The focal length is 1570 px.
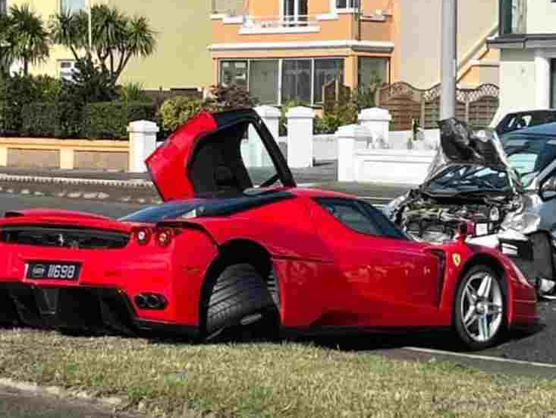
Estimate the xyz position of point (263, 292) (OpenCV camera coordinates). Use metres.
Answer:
(-0.10, 0.59, 11.02)

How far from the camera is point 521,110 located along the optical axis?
42482mm

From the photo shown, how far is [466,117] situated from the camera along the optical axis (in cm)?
4654

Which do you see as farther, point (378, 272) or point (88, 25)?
point (88, 25)

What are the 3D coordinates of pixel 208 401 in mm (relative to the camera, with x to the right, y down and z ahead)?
(-394, 1088, 8946)

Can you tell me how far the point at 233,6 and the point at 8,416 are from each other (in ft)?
171

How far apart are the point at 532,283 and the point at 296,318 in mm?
4063

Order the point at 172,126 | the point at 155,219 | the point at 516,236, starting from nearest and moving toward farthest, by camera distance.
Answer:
the point at 155,219 → the point at 516,236 → the point at 172,126

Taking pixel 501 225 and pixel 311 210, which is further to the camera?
pixel 501 225

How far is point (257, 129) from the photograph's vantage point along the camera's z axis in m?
13.5

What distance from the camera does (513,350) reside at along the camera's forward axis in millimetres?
12267

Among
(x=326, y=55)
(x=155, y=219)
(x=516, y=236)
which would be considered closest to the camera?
(x=155, y=219)

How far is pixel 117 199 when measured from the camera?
30461 millimetres

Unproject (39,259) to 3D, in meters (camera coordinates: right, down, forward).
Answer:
(-1.68, 0.36, 11.20)

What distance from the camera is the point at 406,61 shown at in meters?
51.3

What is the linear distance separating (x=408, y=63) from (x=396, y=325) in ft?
131

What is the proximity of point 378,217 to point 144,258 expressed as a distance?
2.32 m

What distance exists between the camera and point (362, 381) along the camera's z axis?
9478 millimetres

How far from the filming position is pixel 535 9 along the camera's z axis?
140ft

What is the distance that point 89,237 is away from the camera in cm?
1105

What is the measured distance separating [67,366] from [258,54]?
43.3 metres

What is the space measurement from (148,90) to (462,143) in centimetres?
4143

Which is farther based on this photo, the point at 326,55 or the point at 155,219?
the point at 326,55
